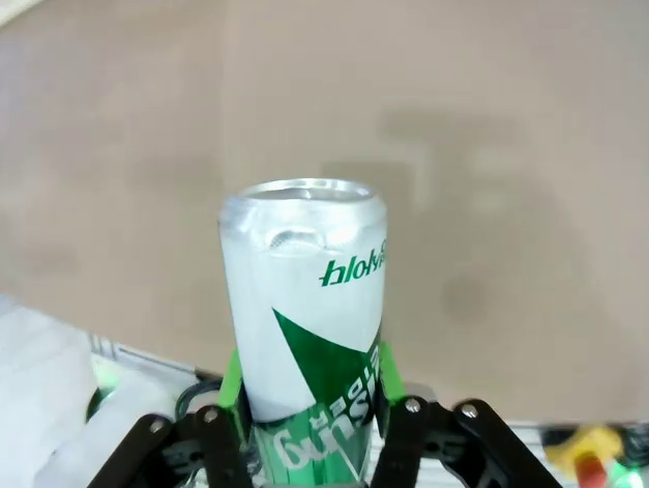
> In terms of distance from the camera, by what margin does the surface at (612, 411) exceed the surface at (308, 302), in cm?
11.9 centimeters.
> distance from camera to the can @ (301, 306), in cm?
9.2 centimeters.
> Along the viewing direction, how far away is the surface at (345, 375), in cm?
10.2 centimeters.
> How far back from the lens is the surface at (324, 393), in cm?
10.1 centimeters.
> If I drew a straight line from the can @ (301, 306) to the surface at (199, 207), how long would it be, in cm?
17.9 centimeters.
